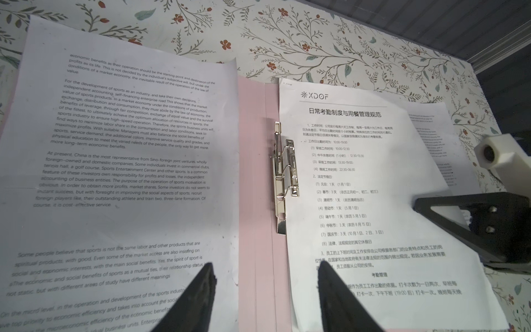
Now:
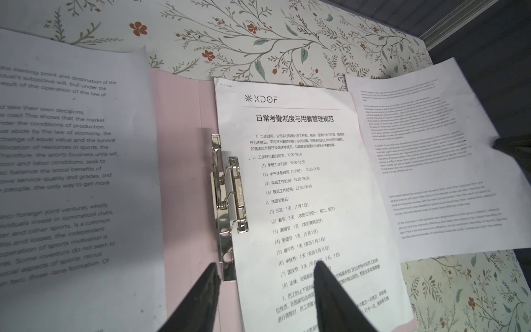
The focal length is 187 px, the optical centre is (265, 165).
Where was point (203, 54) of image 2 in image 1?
[268, 65]
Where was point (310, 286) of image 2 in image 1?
[347, 252]
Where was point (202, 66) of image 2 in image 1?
[266, 73]
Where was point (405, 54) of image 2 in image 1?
[449, 76]
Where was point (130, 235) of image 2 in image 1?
[218, 185]
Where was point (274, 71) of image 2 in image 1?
[321, 82]
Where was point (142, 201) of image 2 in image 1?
[227, 164]
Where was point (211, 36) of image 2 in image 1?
[274, 52]
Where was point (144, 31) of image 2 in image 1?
[229, 47]
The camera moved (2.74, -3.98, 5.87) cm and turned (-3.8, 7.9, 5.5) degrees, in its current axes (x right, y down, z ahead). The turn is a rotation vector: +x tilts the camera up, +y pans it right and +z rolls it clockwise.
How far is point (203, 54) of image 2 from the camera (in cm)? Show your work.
In image 1: (268, 65)
Lens distortion: small, but non-square pixels can throw off triangulation
Depth by eye: about 22.9 cm
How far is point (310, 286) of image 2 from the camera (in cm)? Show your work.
In image 1: (347, 252)
Lens distortion: small, but non-square pixels can throw off triangulation
Depth by eye: about 20.1 cm
